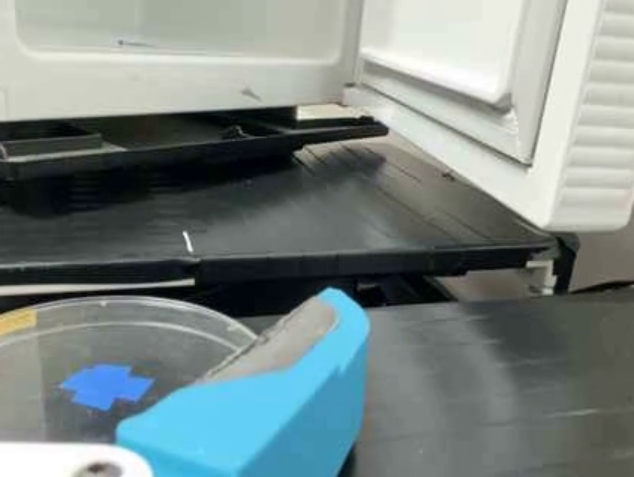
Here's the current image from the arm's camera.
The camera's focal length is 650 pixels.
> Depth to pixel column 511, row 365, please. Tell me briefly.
Close to 8 in.
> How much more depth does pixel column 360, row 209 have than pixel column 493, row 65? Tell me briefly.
Roughly 3 in.
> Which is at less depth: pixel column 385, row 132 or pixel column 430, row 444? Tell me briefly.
It's pixel column 430, row 444.
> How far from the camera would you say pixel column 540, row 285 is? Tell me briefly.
14 in.
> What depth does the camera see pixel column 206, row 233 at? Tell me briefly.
Maybe 13 in.
